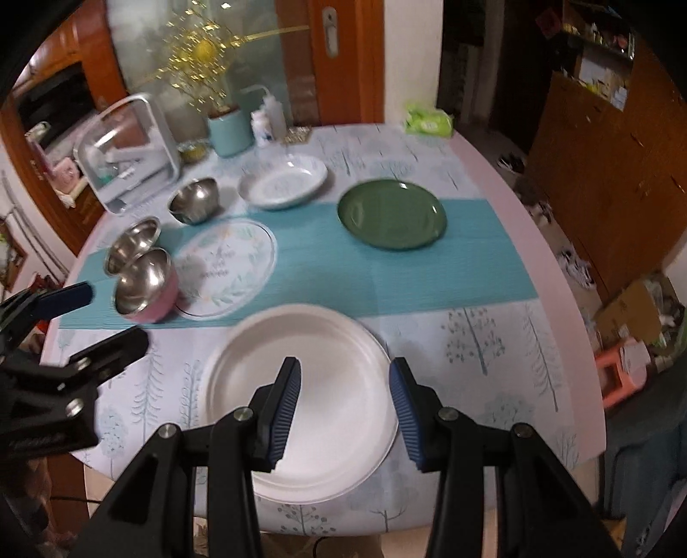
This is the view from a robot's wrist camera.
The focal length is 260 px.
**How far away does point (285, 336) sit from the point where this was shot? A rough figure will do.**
31 centimetres

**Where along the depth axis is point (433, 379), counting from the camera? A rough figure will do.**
28 centimetres

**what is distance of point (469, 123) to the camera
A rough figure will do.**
241 centimetres

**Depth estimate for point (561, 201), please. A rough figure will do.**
131 centimetres

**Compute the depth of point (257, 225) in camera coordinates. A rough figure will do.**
43 centimetres

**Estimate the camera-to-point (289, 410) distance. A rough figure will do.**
10 centimetres

